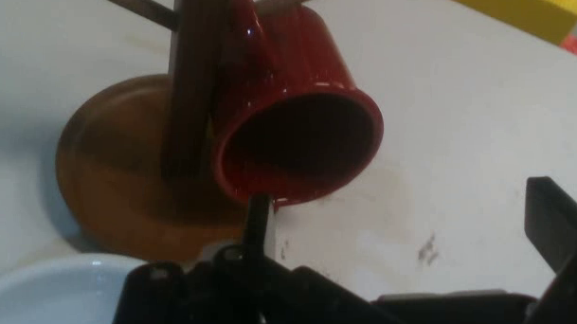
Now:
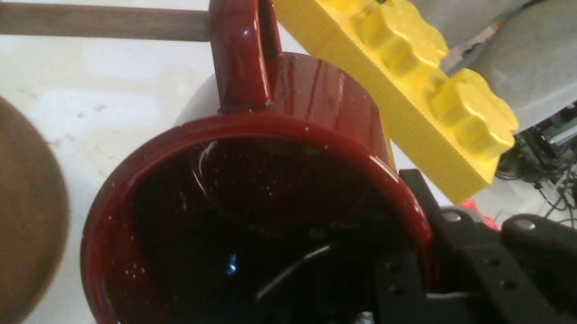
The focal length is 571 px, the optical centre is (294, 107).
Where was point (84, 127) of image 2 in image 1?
hidden
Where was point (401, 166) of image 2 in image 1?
[490, 27]
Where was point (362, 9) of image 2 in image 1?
out of view
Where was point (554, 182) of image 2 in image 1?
out of view
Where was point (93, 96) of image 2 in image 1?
hidden
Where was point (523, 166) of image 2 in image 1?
out of view
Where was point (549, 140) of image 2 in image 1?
out of view
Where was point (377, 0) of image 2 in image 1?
out of view
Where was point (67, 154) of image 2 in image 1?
hidden
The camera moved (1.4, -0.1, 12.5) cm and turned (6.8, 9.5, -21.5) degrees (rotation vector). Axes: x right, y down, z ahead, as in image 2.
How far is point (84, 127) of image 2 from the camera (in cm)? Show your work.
Same point in image 1: hidden, so can't triangulate
Estimated depth ≈ 33.3 cm
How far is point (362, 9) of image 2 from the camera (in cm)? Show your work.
Same point in image 1: out of view, so can't triangulate
Estimated depth ≈ 85.0 cm
